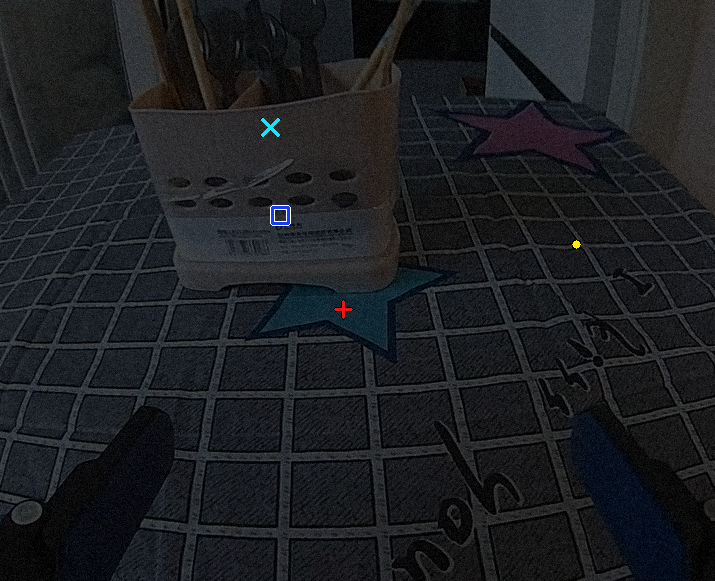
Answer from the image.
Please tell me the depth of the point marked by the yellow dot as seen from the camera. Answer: 33.4 centimetres.
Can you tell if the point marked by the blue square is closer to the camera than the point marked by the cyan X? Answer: Nope.
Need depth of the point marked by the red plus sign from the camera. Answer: 29.5 centimetres.
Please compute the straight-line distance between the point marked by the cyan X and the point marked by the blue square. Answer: 5.7 centimetres.
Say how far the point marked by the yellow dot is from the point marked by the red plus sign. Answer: 18.6 centimetres.
